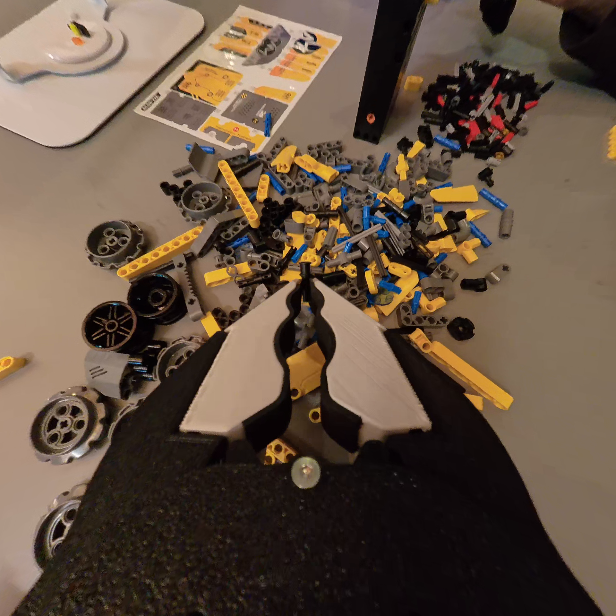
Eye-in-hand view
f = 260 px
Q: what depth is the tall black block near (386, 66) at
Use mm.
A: 179 mm
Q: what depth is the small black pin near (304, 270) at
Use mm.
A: 142 mm
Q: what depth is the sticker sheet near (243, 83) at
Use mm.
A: 256 mm
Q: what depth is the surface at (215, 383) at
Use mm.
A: 75 mm
